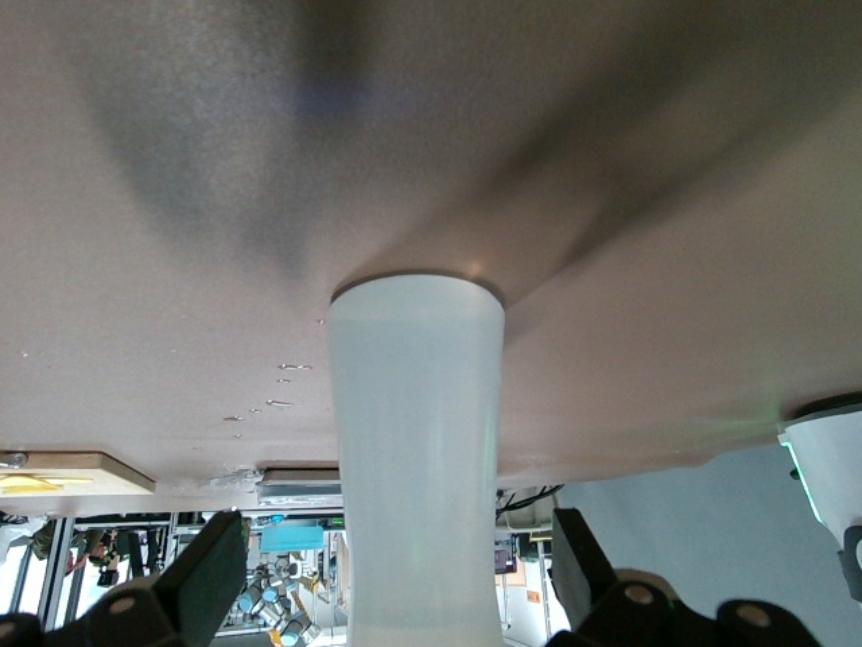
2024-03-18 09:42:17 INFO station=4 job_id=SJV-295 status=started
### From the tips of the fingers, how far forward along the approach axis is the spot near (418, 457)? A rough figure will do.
1 cm.

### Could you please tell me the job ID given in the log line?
The job ID is SJV-295.

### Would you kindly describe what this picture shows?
An upside-down view shows a pale, translucent, cylindrical object standing on a light surface between two dark gripper fingers, with a cluttered room in the background.

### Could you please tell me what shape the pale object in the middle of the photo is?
It is roughly a cylinder, with a rounded edge at its end.

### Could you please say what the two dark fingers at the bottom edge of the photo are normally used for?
They are normally used for gripping and holding objects.

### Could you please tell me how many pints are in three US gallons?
24 US pints

